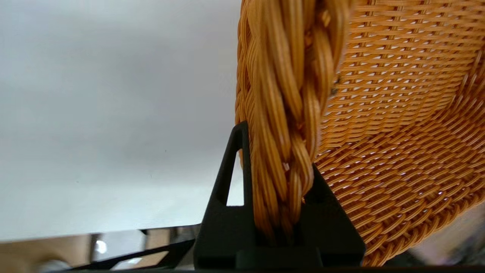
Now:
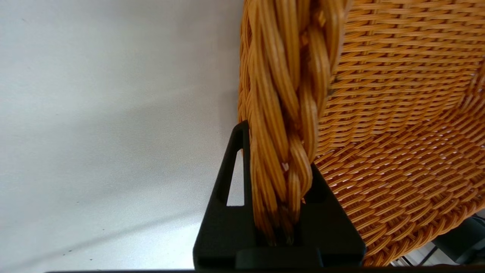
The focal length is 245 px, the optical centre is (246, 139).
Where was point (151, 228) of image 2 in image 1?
[194, 154]
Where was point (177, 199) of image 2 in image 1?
[218, 136]
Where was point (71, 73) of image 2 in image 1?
[213, 33]
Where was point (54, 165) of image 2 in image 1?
[176, 79]
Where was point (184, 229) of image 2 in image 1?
[210, 167]
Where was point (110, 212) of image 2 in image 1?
[180, 127]
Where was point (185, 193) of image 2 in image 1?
[224, 134]
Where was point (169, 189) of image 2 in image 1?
[218, 126]
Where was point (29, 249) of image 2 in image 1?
[125, 133]
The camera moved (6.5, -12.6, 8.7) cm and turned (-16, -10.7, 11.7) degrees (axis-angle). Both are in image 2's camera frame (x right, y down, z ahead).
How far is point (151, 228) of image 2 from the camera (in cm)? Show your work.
Same point in image 1: (194, 154)
Lens distortion: small
With the camera's turn undone = (194, 154) rotated by (16, 10.7, -11.7) degrees = (237, 91)
Shift in y = 91 - 228 = -137 px
Pixels from centre = 91 - 139 = -48 px
Depth = (focal length * move down - pixels from centre * move ahead) / shift = (245 * (-12.6) - (-48) * 8.7) / (-137) = (-3087 - (-417.6)) / (-137) = -2669.4 / (-137) = 19.5 cm
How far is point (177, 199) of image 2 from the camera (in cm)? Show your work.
Same point in image 1: (218, 136)
Lens distortion: small
With the camera's turn undone = (218, 136) rotated by (16, 10.7, -11.7) degrees = (256, 67)
Shift in y = 67 - 199 = -132 px
Pixels from centre = 67 - 139 = -72 px
Depth = (focal length * move down - pixels from centre * move ahead) / shift = (245 * (-12.6) - (-72) * 8.7) / (-132) = (-3087 - (-626.4)) / (-132) = -2460.6 / (-132) = 18.6 cm
